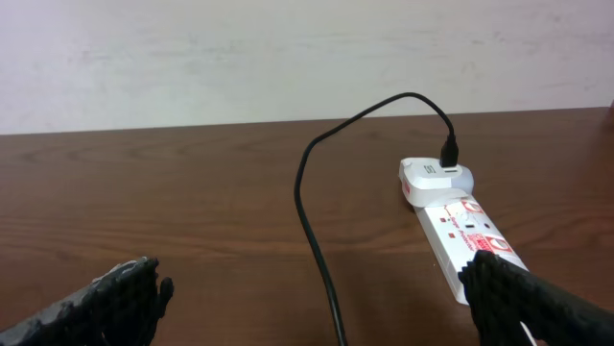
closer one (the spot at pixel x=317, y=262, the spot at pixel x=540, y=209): the spot at pixel x=317, y=262
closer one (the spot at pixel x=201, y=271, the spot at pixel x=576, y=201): the spot at pixel x=201, y=271
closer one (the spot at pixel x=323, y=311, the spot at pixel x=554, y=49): the spot at pixel x=323, y=311
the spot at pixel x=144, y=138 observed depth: 59.4 centimeters
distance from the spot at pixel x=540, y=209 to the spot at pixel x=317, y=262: 27.2 centimeters
